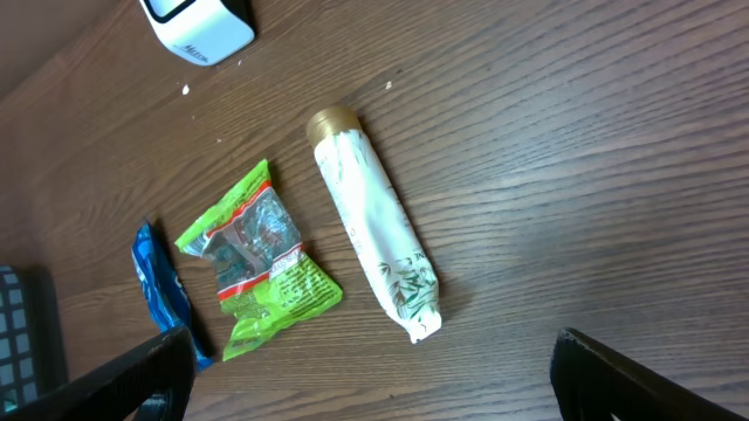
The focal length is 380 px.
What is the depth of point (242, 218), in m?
0.377
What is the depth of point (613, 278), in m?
0.270
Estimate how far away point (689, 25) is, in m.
0.247
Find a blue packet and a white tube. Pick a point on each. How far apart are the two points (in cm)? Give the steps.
Blue packet: pixel (165, 294), depth: about 44.7 cm
White tube: pixel (391, 255), depth: about 30.0 cm
Difference across the image: about 26.8 cm
Depth difference = 44.7 - 30.0 = 14.7 cm
Total distance = sqrt(difference across the image^2 + depth difference^2) = sqrt(26.8^2 + 14.7^2) = 30.6 cm
